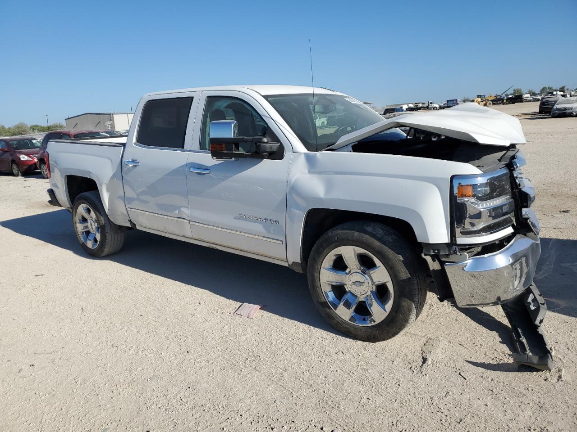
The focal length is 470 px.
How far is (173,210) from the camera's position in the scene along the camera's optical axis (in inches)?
188

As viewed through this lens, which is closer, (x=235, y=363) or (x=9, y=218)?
(x=235, y=363)

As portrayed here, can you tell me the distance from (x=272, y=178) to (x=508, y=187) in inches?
70.8

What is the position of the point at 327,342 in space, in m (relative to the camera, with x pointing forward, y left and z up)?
(3.63, -0.31, -0.98)

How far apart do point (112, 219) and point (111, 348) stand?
7.64ft

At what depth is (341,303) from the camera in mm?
3615

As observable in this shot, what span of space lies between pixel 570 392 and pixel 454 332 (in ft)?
3.03

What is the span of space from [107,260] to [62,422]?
3270 millimetres

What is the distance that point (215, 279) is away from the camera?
5035 mm

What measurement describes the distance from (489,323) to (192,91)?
11.5 feet

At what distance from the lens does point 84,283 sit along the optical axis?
16.8ft

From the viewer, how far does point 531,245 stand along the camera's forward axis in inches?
131

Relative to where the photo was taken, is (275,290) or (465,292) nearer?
(465,292)

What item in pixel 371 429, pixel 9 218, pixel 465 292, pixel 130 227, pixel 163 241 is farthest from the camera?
pixel 9 218

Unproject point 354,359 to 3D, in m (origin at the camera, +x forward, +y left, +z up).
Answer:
(3.37, -0.48, -1.04)

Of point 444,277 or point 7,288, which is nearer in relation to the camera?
point 444,277

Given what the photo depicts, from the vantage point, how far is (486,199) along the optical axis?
10.2 feet

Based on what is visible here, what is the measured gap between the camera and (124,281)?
202 inches

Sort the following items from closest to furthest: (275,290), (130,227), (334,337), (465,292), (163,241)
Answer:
(465,292)
(334,337)
(275,290)
(130,227)
(163,241)

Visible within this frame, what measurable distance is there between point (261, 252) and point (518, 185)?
214cm

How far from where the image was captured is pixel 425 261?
337 cm

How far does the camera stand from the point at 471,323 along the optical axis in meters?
3.78

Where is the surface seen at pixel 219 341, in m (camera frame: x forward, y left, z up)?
(3.72, 0.55, -1.00)
